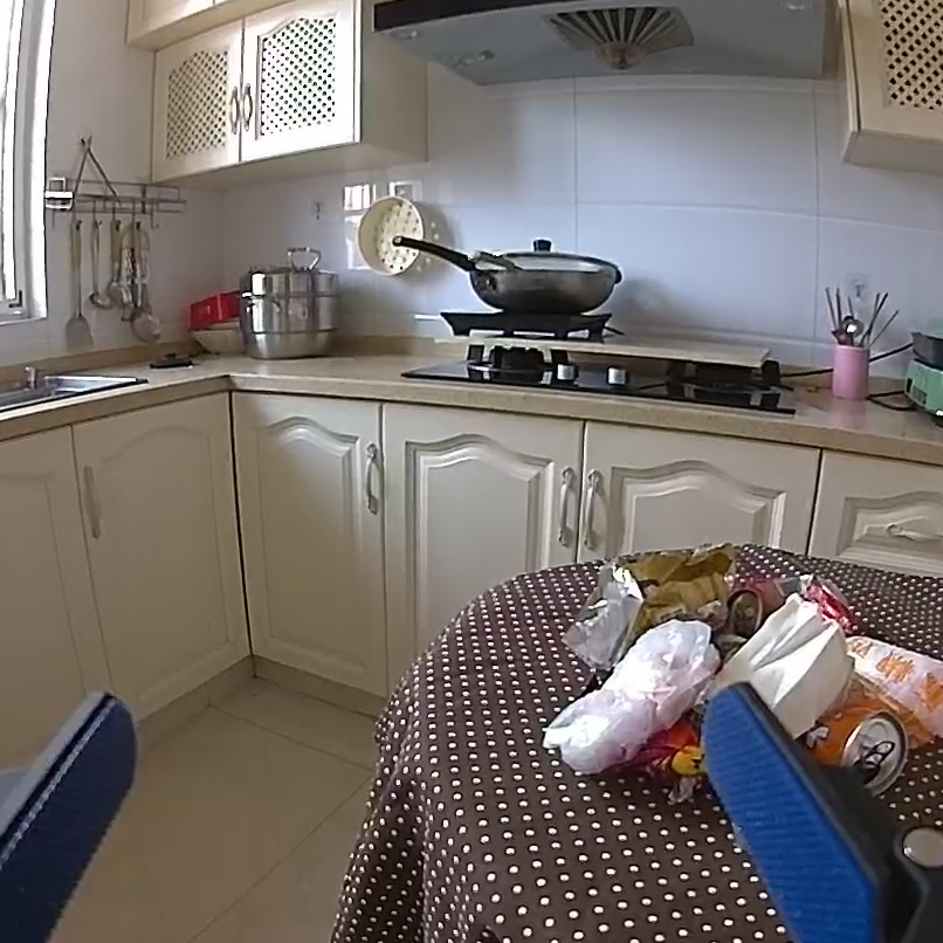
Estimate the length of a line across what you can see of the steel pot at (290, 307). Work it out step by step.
Actual size ~ 26.3 cm
Opposite edges: (241, 303), (338, 303)
Size in the image = 338 - 241 = 97 px
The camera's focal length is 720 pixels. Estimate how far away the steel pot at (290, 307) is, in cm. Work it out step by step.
Depth = focal length * actual size / size in the image = 720 * 26.3 / 97 = 195.2 cm
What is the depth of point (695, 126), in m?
1.465
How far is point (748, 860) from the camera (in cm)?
30.6
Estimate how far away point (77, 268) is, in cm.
177.3
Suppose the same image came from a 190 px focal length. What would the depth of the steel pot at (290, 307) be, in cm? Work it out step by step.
Depth = focal length * actual size / size in the image = 190 * 26.3 / 97 = 51.5 cm
